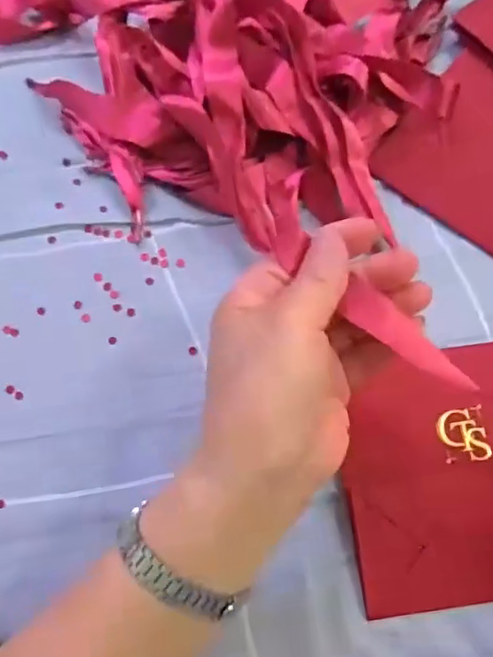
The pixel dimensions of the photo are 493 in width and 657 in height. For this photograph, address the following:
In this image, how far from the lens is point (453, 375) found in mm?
258

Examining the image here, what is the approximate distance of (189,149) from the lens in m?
0.38

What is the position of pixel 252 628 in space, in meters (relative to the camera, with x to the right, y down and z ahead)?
(0.003, 0.158, 0.282)

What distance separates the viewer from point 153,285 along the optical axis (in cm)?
35.9

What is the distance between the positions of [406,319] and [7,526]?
244mm

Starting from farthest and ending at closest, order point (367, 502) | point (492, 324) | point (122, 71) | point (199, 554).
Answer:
point (122, 71), point (492, 324), point (367, 502), point (199, 554)

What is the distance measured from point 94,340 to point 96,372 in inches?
0.79

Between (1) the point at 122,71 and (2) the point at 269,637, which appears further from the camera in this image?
(1) the point at 122,71

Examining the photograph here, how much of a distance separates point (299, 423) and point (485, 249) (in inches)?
8.28

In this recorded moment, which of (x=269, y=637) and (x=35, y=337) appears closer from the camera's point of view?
(x=269, y=637)

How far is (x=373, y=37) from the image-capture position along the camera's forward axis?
38.5 cm

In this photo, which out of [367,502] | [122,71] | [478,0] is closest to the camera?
[367,502]

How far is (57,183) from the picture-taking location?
1.274 ft

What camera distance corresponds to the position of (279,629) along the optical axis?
11.07 inches

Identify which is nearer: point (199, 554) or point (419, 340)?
point (199, 554)

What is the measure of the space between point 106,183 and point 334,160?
14.5 cm

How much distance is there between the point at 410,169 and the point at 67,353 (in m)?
0.24

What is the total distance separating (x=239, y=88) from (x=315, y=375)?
20.1 cm

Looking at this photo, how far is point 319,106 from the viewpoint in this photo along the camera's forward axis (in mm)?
348

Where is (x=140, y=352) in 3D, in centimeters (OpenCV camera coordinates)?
(-6.3, 1.7, 34.4)

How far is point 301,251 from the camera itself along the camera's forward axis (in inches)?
10.19

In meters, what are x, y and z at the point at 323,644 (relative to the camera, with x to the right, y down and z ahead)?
(0.040, 0.167, 0.279)

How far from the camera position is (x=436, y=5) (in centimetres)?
42.0
